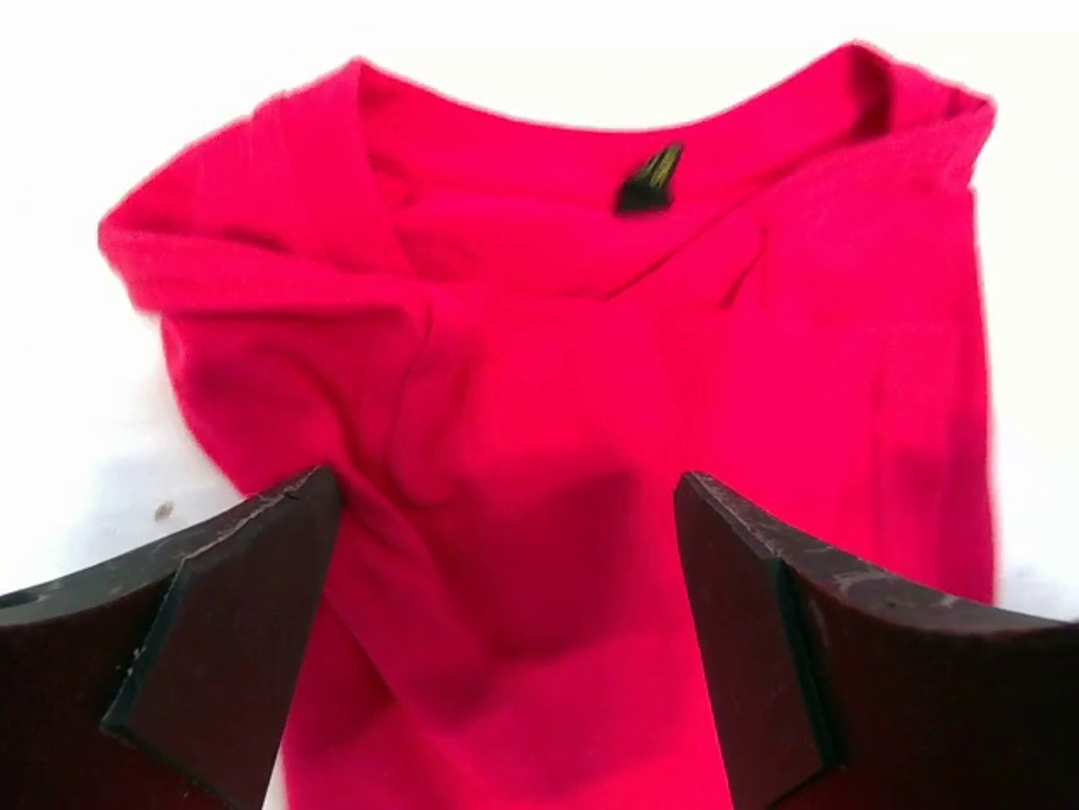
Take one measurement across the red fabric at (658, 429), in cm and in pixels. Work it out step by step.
True span ≈ 21.3 cm
Endpoints: (202, 444), (984, 420)
Span in pixels = √((984 - 202)² + (444 - 420)²) = 782 px
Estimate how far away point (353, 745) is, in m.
0.154
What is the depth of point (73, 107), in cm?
15.0
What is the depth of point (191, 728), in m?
0.088
